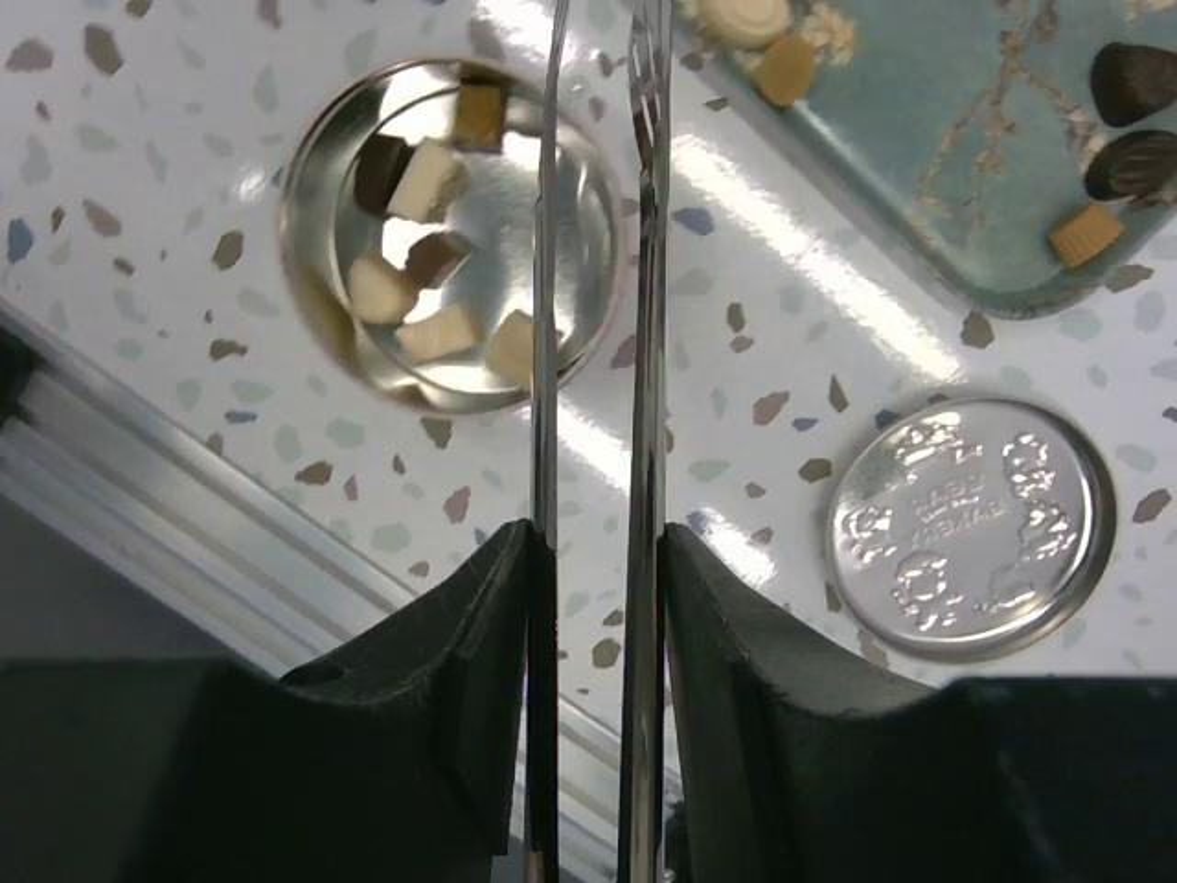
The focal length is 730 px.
What's the minimum gripper opening that fits around the round tin at pixel (970, 538) (mm)? Digits only.
137
How far apart are the tray at pixel (953, 118) and the round tin at pixel (970, 538) in real space, point to point (mm)? Digits only.
195
Which one is more in the foreground, the round tin at pixel (970, 538) or the tray at pixel (953, 118)?
tray
